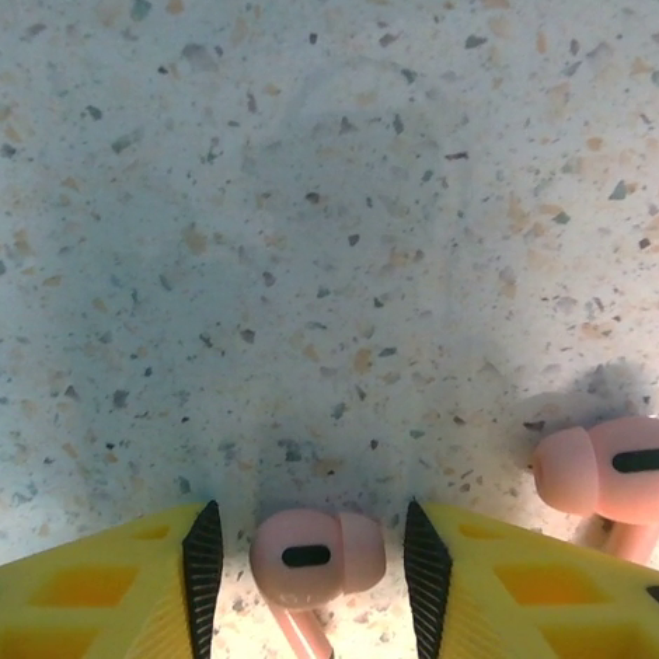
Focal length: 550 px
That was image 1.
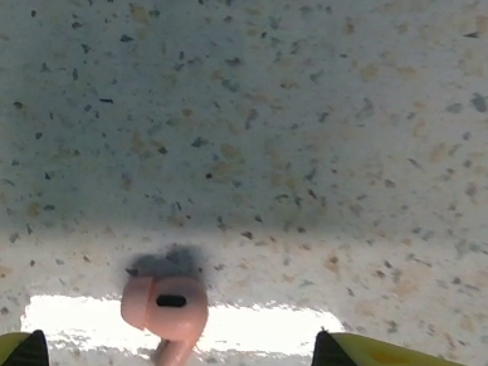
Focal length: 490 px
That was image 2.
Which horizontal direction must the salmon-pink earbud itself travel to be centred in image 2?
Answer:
right
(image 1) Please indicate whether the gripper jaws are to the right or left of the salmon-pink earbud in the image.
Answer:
left
